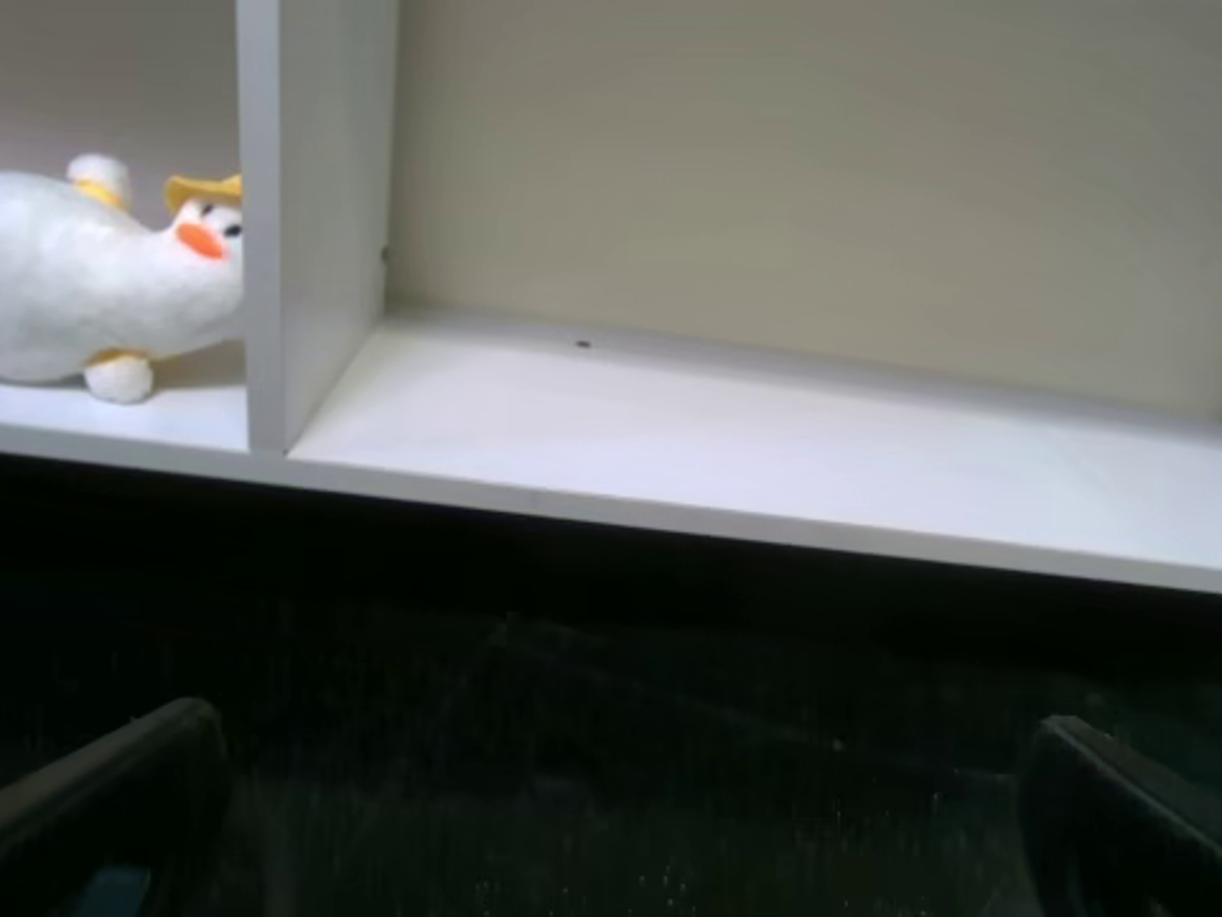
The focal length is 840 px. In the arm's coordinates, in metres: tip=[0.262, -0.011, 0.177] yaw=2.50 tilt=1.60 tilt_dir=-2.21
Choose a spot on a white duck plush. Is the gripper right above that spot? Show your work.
White duck plush: pixel (77, 294)
Going straight down, the gripper lands: below the picture
Error right in the picture ≈ -0.196 m
Error up in the picture ≈ 0.211 m
Picture right, in the arm's axes = (cos(yaw), sin(yaw)) = (cos(2.50), sin(2.50)) = (-0.801, 0.598)
Picture up, in the arm's axes = (-sin(yaw), cos(yaw)) = (-0.598, -0.801)
Move = error right * picture right + error up * picture up = -0.196 * (-0.801, 0.598) + 0.211 * (-0.598, -0.801) = (0.031, -0.286) m
New position = tip + move = (0.262, -0.011) + (0.031, -0.286) = (0.293, -0.297) m
Distance to move = sqrt(0.031^2 + (-0.286)^2) = 0.288 m
Lined up (within 0.02 m)? 0.288 >= 0.02, so no
